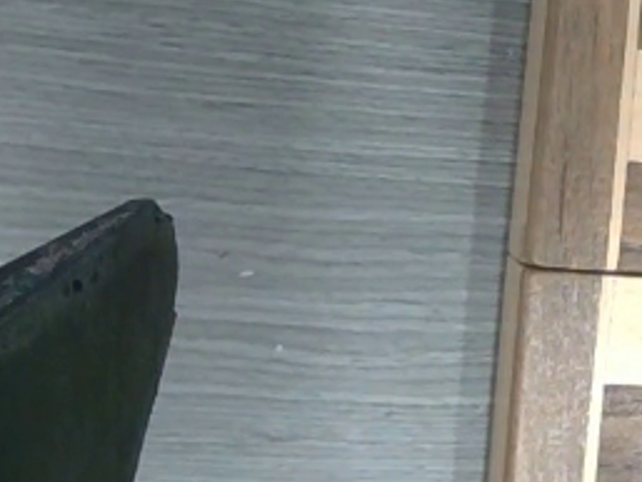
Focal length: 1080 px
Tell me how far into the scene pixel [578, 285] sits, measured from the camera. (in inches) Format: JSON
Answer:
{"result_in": 10.9}
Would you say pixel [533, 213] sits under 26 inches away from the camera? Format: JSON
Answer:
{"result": true}
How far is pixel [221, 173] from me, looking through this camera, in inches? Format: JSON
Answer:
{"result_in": 11.8}
